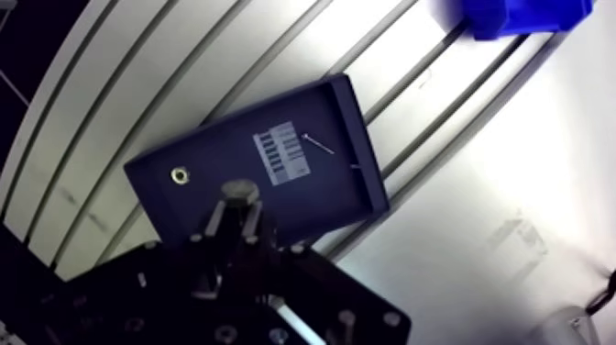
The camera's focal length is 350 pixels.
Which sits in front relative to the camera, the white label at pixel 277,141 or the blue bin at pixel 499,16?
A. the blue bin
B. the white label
A

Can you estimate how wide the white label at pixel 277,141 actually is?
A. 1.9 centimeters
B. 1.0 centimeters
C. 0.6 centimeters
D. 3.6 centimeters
D

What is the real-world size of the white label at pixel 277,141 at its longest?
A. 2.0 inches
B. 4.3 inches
A

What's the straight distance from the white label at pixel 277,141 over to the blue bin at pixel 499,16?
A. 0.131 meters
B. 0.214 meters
B

